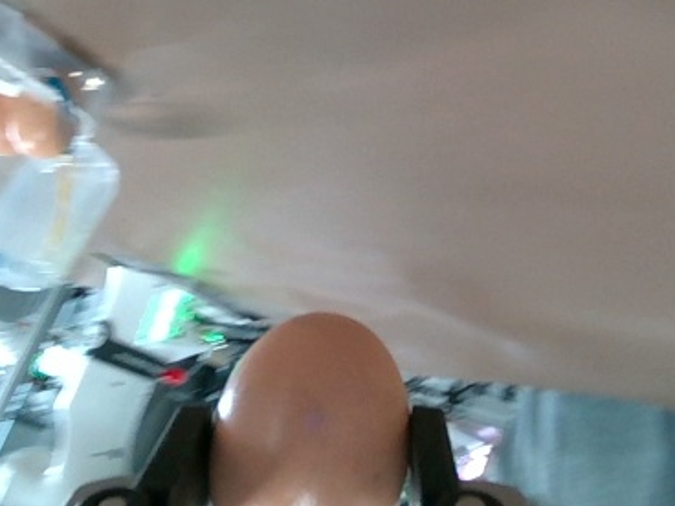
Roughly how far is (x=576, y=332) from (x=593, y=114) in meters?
0.353

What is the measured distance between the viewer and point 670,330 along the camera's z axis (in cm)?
51.7

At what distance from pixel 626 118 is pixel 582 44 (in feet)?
0.162

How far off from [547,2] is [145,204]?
53.6cm

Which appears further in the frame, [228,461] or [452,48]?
[452,48]

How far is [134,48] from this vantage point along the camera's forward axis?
390 millimetres

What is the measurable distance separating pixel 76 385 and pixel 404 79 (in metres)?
0.849

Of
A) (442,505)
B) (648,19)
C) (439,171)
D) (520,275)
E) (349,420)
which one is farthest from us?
(520,275)

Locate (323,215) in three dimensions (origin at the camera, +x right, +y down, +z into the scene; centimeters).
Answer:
(-1.0, -3.0, 54.6)

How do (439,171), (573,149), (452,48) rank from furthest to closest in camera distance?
(439,171) > (573,149) > (452,48)

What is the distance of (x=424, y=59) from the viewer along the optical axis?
11.79 inches

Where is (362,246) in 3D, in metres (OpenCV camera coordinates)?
(0.021, -0.006, 0.589)

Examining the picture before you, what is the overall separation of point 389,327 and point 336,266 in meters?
0.214

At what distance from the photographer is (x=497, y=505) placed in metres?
0.120

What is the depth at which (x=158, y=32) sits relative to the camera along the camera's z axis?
0.361 m

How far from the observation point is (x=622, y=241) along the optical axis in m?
0.399

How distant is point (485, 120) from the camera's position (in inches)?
12.99

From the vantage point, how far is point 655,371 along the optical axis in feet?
2.075

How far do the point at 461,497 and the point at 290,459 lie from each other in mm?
43

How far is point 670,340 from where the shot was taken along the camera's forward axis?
53.5 cm

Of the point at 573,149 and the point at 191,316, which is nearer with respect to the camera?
the point at 573,149

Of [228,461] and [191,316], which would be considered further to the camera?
[191,316]

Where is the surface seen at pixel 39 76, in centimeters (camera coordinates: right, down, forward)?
(-17.2, -10.3, 40.7)
